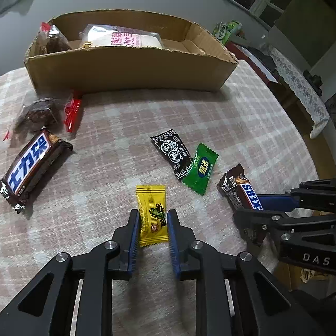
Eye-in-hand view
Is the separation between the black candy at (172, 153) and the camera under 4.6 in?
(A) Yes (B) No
B
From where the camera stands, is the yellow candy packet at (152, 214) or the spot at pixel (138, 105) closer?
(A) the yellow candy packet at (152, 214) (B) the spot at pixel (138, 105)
A
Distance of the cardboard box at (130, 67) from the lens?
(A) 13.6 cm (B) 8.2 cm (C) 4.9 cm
A
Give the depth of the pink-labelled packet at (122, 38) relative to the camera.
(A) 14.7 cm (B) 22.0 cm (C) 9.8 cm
A
